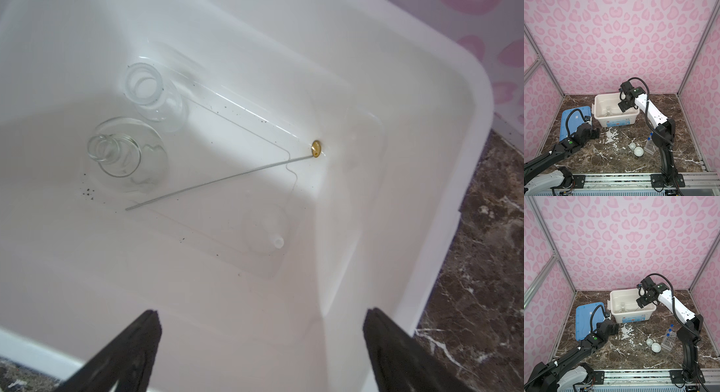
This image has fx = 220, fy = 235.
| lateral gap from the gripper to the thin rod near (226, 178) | left by 0.04m |
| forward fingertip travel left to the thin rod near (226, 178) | 0.20m |
